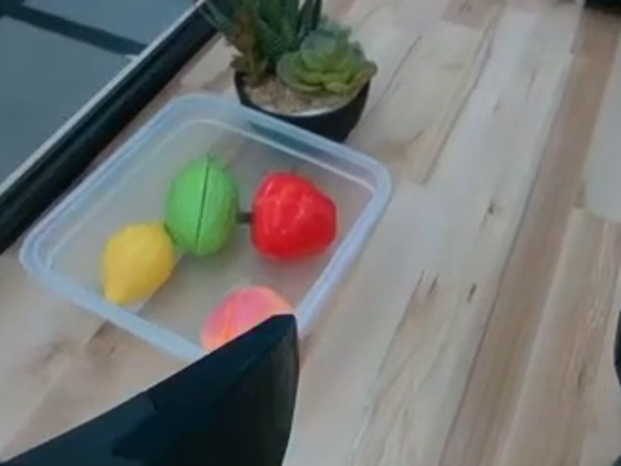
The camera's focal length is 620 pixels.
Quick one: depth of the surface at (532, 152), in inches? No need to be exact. 19 inches or so.
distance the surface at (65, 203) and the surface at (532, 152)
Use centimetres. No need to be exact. approx 35 centimetres
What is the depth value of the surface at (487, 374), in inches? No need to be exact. Looks like 15 inches.
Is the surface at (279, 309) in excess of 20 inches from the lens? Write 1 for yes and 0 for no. 0
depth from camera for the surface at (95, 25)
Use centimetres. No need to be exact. It's 210 centimetres away.
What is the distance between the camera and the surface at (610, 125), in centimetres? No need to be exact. It's 51 centimetres away.
